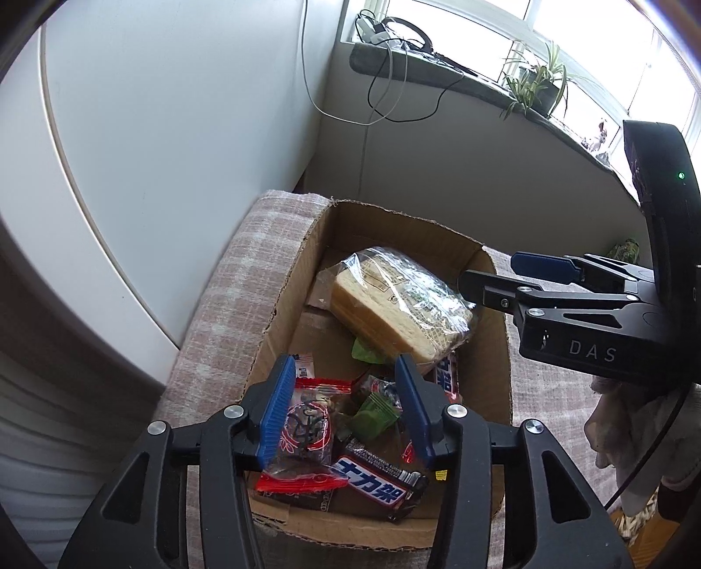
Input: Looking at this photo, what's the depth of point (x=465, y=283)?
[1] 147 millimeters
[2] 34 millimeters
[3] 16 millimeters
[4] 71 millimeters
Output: 1
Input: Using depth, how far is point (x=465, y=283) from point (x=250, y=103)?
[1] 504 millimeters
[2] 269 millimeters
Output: 2
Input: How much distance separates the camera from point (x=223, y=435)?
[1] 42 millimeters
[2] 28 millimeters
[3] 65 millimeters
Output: 3
